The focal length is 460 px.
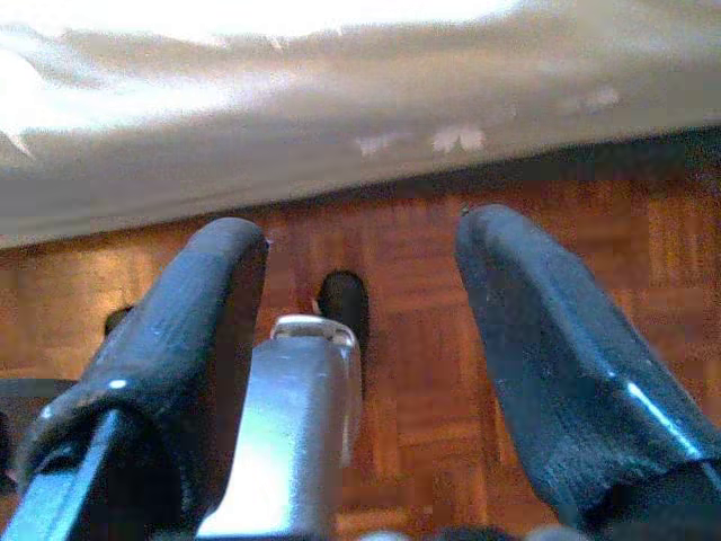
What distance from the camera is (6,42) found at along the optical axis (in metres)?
0.223

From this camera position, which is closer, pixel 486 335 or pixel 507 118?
pixel 486 335

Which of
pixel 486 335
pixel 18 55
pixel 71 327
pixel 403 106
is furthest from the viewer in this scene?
pixel 71 327

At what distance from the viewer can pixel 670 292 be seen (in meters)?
0.699

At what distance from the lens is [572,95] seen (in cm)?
31.7

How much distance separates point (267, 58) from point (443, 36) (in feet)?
0.309

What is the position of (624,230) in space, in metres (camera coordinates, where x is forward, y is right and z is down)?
(0.687, 0.404, -0.053)

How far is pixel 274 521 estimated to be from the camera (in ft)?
0.421

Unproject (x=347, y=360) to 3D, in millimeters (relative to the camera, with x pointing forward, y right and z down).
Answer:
(275, -8, 58)

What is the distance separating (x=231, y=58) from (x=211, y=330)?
21.6cm

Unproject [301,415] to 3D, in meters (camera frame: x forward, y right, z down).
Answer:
(0.175, -0.023, 0.058)

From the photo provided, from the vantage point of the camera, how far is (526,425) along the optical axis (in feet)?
0.231

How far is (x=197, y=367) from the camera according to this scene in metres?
0.058

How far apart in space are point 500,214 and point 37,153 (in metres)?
0.285

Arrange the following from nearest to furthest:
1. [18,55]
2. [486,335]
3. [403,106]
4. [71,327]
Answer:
1. [486,335]
2. [18,55]
3. [403,106]
4. [71,327]

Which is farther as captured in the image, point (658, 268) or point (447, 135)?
point (658, 268)

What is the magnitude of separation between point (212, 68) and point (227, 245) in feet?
0.651

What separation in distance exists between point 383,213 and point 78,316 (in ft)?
1.537

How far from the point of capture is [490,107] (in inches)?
12.77

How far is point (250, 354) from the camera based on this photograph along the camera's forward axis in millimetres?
84

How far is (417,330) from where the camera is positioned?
2.237 ft

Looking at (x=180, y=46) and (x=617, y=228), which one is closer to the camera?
(x=180, y=46)

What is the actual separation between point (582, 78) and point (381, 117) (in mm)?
134
